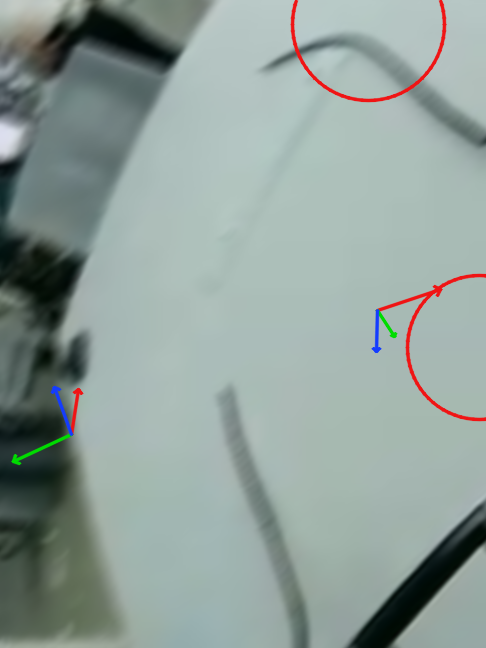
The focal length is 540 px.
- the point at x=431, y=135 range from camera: 37.1 centimeters
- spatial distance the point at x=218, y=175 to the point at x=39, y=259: 199.0 centimeters
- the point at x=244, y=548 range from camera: 44.0 centimeters
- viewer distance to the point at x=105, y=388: 84.8 centimeters
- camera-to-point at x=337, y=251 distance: 42.7 centimeters
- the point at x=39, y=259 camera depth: 241.7 centimeters
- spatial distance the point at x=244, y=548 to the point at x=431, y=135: 37.4 centimeters
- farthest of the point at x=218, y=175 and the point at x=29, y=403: the point at x=29, y=403
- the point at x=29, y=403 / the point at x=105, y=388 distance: 245.7 centimeters
